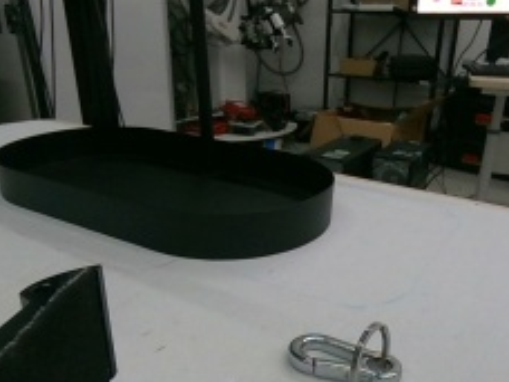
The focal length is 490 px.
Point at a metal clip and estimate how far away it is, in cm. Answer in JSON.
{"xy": [358, 367], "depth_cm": 18.9}
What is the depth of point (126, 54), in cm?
224.0
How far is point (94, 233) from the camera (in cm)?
32.4
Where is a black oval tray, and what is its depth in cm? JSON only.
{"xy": [197, 197], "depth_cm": 38.9}
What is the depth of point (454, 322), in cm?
23.6
